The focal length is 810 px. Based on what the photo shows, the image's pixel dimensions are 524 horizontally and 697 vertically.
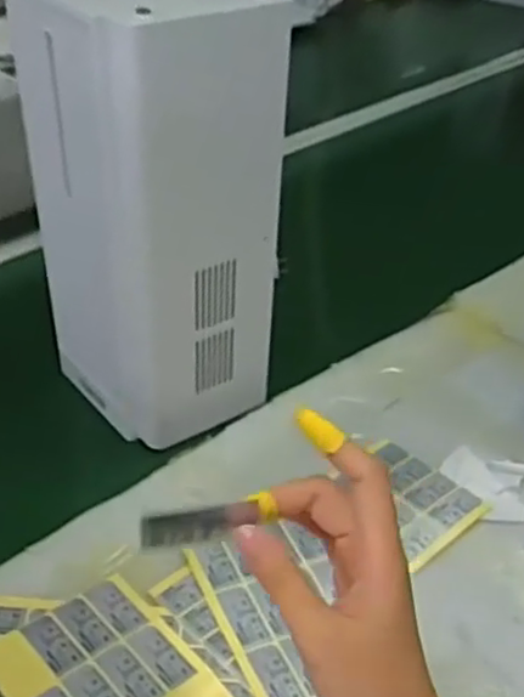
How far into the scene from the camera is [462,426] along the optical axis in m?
0.773

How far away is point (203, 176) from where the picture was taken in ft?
2.052

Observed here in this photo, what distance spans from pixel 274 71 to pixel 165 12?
99 millimetres

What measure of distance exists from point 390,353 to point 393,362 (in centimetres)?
1.1

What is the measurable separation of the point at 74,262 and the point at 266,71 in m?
0.220

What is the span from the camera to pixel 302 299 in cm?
249.9

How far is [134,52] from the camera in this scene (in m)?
0.551

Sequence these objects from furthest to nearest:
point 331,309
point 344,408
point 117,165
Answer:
point 331,309 > point 344,408 > point 117,165

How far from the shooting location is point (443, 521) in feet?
2.163

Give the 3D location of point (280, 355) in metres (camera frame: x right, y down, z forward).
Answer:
(0.056, 0.027, 2.558)

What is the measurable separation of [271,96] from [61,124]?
15.5cm

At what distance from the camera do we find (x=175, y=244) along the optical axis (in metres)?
0.636

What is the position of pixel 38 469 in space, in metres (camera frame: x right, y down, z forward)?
(-0.204, 0.110, 0.725)

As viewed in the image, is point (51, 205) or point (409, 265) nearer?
point (51, 205)

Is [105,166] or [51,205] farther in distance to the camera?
[51,205]

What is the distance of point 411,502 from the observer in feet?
2.224

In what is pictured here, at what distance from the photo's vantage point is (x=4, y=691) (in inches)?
19.91

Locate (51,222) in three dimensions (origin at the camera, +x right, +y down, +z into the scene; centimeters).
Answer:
(-17.8, -10.3, 70.8)

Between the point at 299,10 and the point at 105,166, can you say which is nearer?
the point at 105,166

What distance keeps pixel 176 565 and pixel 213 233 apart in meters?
0.260

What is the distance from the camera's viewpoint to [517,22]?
2185 mm

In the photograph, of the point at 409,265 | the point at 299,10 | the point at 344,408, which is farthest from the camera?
the point at 409,265

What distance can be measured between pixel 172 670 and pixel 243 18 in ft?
1.441
